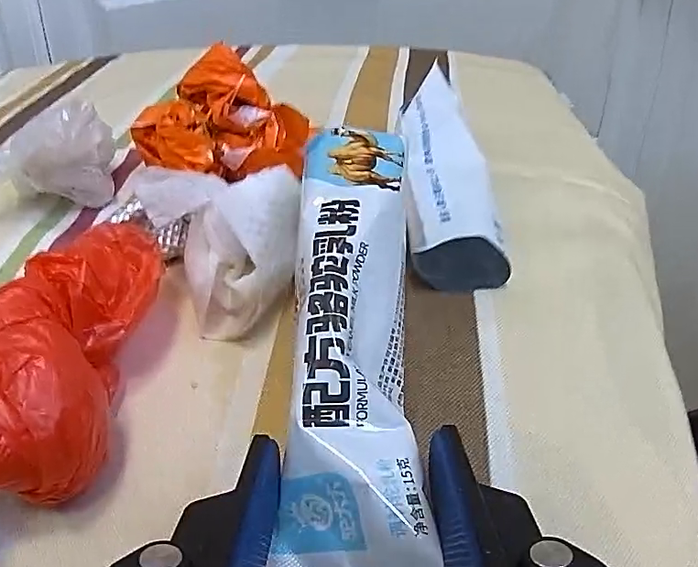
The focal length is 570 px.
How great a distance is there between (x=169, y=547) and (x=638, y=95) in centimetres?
77.7

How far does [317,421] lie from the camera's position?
11.2cm

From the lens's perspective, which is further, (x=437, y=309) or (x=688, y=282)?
(x=688, y=282)

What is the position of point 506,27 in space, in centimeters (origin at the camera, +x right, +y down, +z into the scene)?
(19.7, -32.5, 64.1)

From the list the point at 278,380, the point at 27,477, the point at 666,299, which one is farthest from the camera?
the point at 666,299

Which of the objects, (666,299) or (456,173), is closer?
(456,173)

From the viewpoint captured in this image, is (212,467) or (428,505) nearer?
(428,505)

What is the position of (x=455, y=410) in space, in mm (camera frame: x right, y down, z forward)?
(28, 33, 144)

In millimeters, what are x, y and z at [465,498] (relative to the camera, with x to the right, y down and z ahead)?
(20, 38, 92)

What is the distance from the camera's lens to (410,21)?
0.635 m

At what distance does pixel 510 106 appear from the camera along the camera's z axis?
1.028ft

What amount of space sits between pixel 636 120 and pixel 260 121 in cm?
65.2

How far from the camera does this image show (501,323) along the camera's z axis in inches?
6.65

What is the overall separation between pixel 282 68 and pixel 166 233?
9.87 inches

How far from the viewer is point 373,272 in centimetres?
13.2

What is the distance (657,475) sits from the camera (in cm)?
12.3

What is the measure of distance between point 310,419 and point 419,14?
2.081ft

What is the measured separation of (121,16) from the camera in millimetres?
614

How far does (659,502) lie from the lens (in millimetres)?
117

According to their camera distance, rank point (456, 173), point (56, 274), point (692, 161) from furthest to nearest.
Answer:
1. point (692, 161)
2. point (456, 173)
3. point (56, 274)

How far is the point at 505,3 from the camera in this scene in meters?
0.619

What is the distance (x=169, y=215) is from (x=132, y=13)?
1.947 ft

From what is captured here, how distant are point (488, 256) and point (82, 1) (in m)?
0.671
